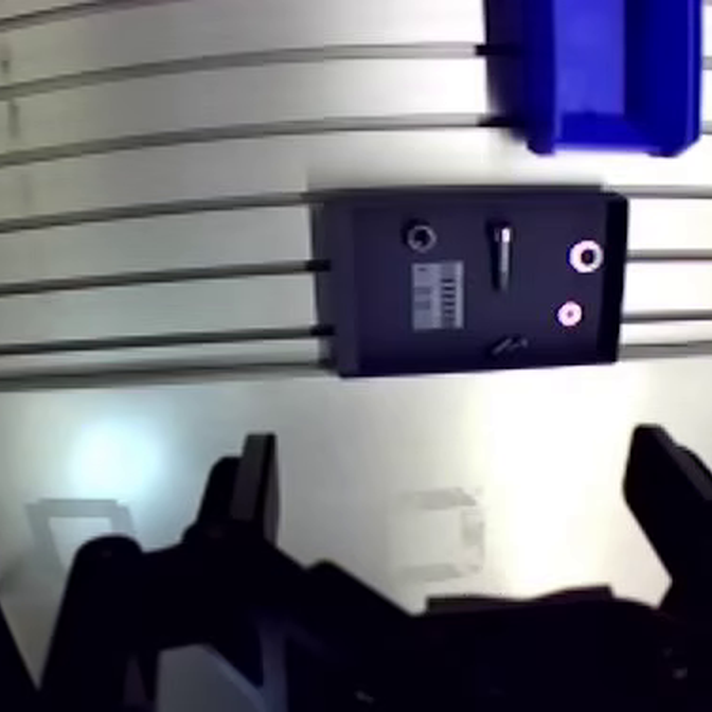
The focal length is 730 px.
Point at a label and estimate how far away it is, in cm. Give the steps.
Location: (434, 300)
Edge pixels: (437, 262), (437, 328)
Apparent span = 328 - 262 = 66 px
True span ~ 4.9 cm
Distance = focal length * true span / apparent span = 730 * 4.9 / 66 = 54.2 cm
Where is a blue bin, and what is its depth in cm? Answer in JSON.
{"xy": [610, 125], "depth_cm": 45.6}
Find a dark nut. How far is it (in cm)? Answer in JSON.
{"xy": [423, 237], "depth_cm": 49.6}
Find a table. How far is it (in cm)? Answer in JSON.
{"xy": [97, 228], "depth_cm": 50.3}
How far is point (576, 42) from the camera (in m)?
0.45
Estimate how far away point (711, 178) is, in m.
0.48
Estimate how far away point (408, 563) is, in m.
0.61
